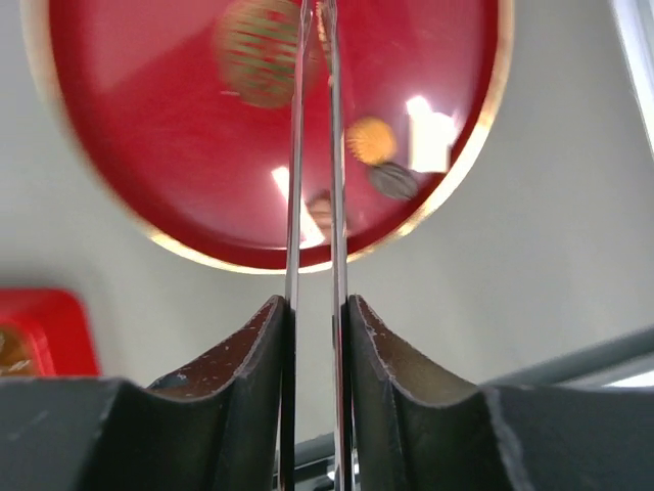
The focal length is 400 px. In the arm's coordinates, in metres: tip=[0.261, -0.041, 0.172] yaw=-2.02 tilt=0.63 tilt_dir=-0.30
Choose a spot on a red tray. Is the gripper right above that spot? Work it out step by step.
Red tray: at (191, 153)
Where the gripper would land: (341, 226)
Offset right in the image ≈ -0.112 m
Offset up in the image ≈ 0.051 m
Image right, in the arm's axes = (cos(yaw), sin(yaw)) = (cos(-2.02), sin(-2.02)) = (-0.434, -0.901)
Image up, in the arm's axes = (-sin(yaw), cos(yaw)) = (0.901, -0.434)
Move = offset right · image right + offset up · image up = -0.112 · (-0.434, -0.901) + 0.051 · (0.901, -0.434) = (0.095, 0.079) m
New position = tip + move = (0.261, -0.041) + (0.095, 0.079) = (0.356, 0.038) m
Length of the move = √(0.095² + 0.079²) = 0.124 m
Lined up (within 0.02 m)? 0.124 ≥ 0.02, so no
